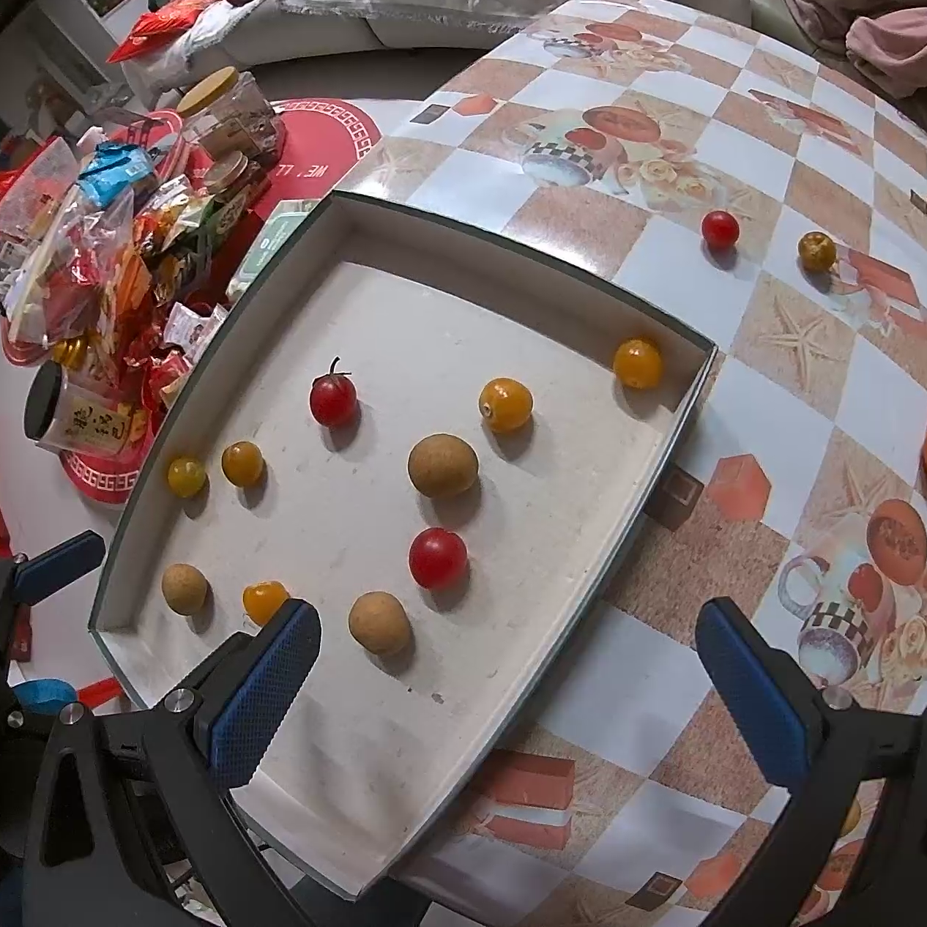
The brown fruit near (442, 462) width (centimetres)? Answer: 2.7 centimetres, roughly.
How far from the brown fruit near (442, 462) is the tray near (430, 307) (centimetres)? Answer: I get 8.9 centimetres.
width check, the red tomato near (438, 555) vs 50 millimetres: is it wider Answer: nope
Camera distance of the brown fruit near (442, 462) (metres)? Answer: I'd say 0.169 metres.
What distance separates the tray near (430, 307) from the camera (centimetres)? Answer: Somewhere near 20.9 centimetres.
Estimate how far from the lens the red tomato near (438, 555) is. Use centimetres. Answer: I'd estimate 16.6 centimetres.
